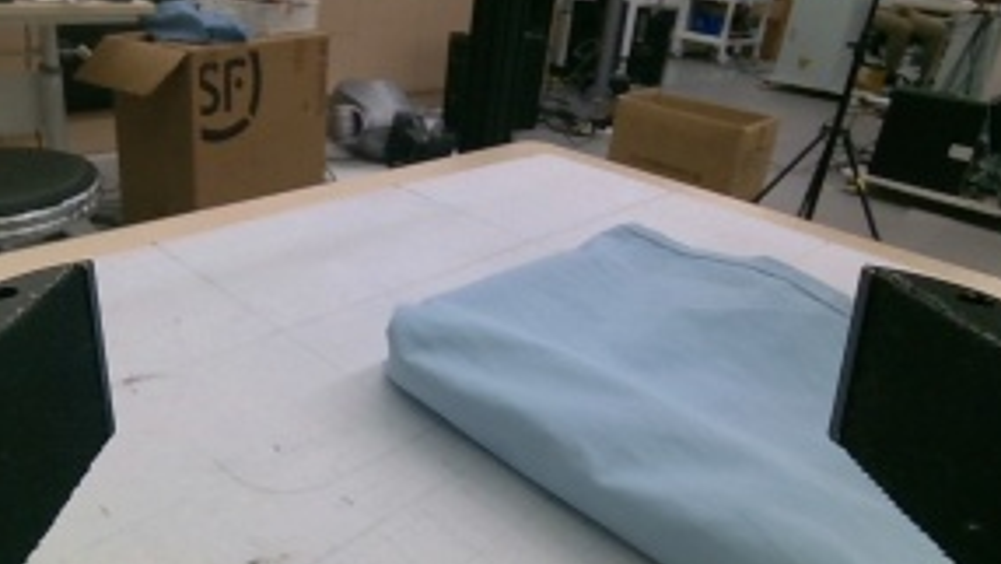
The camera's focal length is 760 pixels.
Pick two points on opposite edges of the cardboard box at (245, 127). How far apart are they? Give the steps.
Real size ~ 57.8 cm
Edges: (117, 127), (327, 127)
Size in pixels = 327 - 117 = 210 px
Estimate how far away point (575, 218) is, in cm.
54.8
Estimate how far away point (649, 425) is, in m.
0.273
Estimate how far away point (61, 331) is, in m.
0.082
